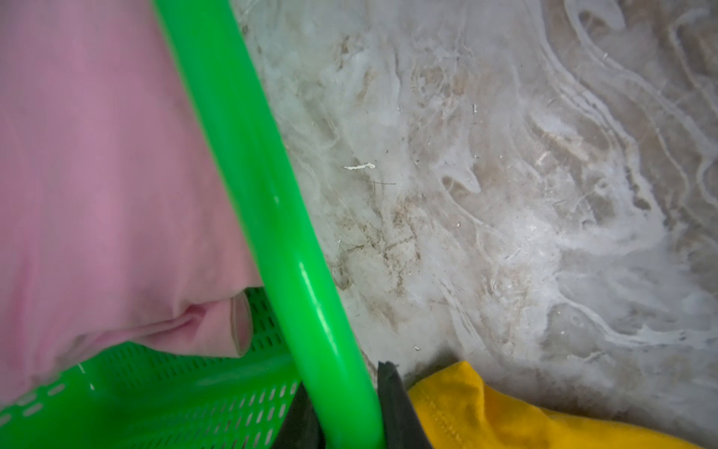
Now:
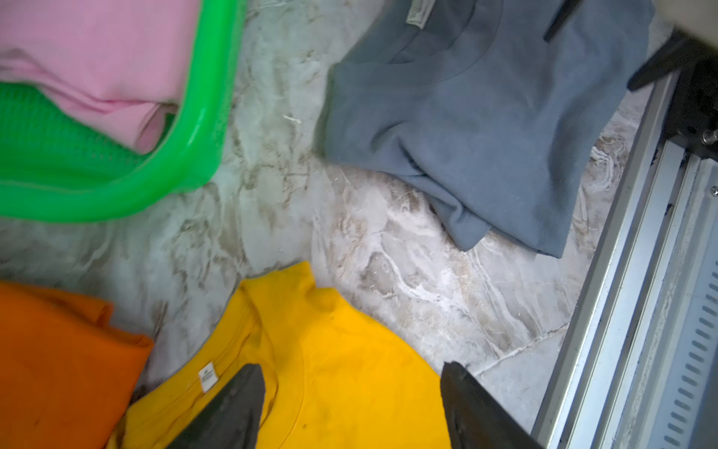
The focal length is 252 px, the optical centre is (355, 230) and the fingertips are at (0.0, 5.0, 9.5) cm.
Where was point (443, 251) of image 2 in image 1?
[676, 263]
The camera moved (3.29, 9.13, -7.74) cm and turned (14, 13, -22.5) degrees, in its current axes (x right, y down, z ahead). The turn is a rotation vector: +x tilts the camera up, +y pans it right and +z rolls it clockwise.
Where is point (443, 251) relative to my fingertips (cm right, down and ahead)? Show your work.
Match in image 1: (676, 263)
Lens distortion: small
Corrected for the turn = (676, 263) rotated by (-14, -13, 22.5) degrees = (542, 414)
Parallax in y = 414 − 251 = 163 px
Pixels from centre = 414 − 230 = 184 px
Depth = (focal length × move down − pixels from centre × move ahead) / parallax = (252 × 9.13 − 184 × (-7.74)) / 163 = (2300.76 − (-1424.16)) / 163 = 3724.92 / 163 = 22.9 cm
Right of the camera = (x − centre x) × depth / focal length = (443 − 355) × 22.9 / 252 = 8.0 cm
Down from the camera = (y − centre y) × depth / focal length = (251 − 230) × 22.9 / 252 = 1.9 cm
From the fingertips = (right, down, depth) − fingertips = (8.0, 1.9, 22.9) − (0.0, 5.0, 9.5) = (8.0, -3.1, 13.4) cm
Is that point where the fingertips would close? no
